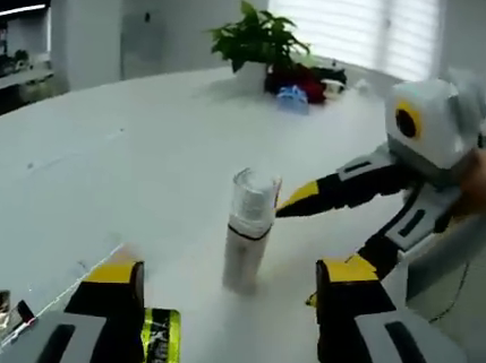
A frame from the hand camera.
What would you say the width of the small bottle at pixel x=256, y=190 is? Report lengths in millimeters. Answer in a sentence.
The small bottle at pixel x=256, y=190 measures 30 millimeters across.
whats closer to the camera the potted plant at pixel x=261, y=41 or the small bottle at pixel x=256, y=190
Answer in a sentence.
Comparing the potted plant at pixel x=261, y=41 and the small bottle at pixel x=256, y=190, the smaller distance from the camera belongs to the small bottle.
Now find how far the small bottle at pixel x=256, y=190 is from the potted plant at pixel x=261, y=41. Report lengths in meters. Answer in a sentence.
A straight line from the potted plant at pixel x=261, y=41 to the small bottle at pixel x=256, y=190 would be 0.791 meters long.
